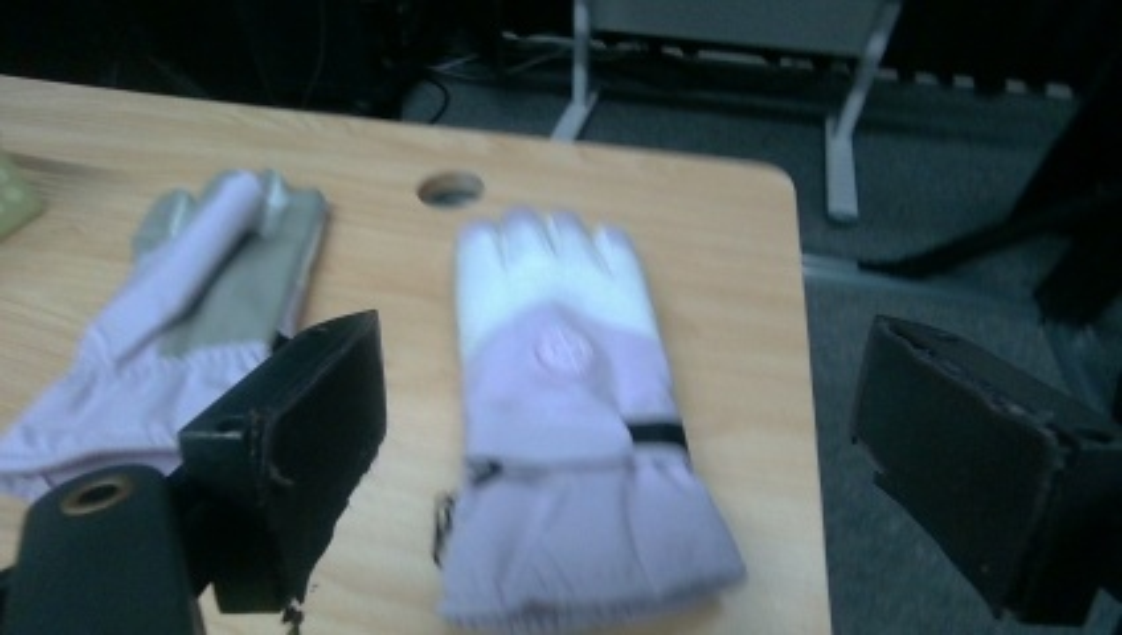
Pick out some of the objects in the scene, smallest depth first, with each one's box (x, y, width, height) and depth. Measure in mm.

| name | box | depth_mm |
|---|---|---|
| lavender and white glove | [439, 212, 307, 420] | 220 |
| lavender and white glove | [0, 172, 325, 328] | 324 |
| gray metal stand | [826, 0, 74, 222] | 1478 |
| gray metal stand | [550, 0, 48, 140] | 1676 |

